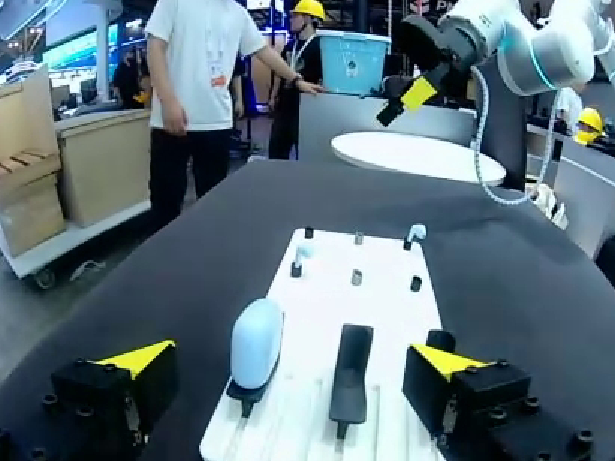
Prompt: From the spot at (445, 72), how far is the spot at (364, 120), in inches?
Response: A straight line from the spot at (445, 72) to the spot at (364, 120) would be 44.2 in long.

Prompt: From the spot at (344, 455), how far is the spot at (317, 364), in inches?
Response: A straight line from the spot at (344, 455) to the spot at (317, 364) would be 2.9 in long.

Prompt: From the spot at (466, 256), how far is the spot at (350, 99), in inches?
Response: A straight line from the spot at (466, 256) to the spot at (350, 99) would be 46.1 in long.

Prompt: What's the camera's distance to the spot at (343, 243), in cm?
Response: The distance between the lens and the spot at (343, 243) is 37.2 cm.

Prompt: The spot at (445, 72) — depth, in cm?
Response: The spot at (445, 72) sits 31.3 cm from the camera.

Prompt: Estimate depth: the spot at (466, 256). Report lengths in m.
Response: The spot at (466, 256) is at a depth of 0.365 m.

